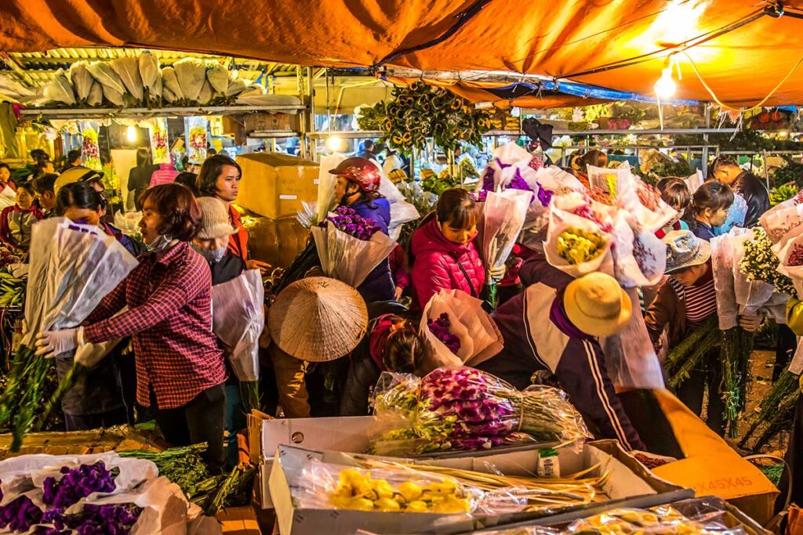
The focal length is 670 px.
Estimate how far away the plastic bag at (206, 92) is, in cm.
612.1
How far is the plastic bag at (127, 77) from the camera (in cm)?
600.8
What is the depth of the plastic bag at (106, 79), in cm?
598.8
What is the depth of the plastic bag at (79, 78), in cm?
596.5
